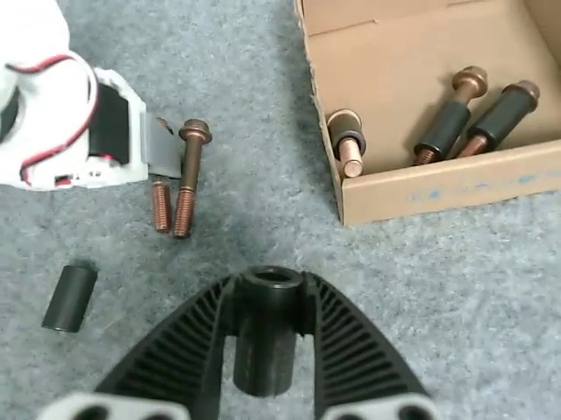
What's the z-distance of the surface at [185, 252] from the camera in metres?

0.229 m from the camera.

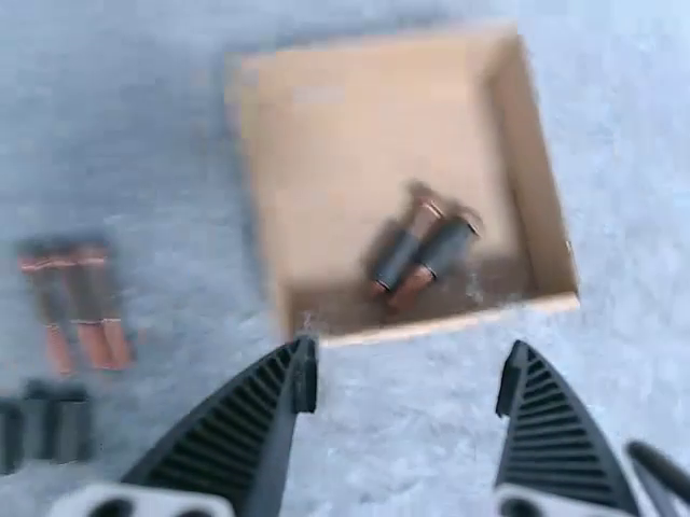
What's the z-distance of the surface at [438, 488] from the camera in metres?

0.285 m from the camera.

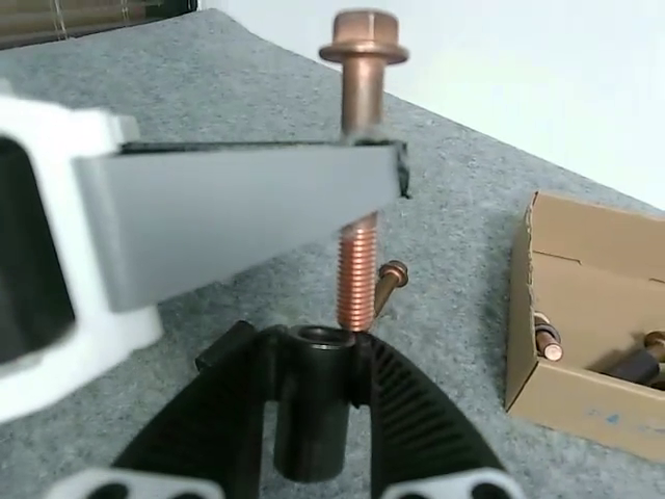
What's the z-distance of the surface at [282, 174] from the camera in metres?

0.082 m from the camera.

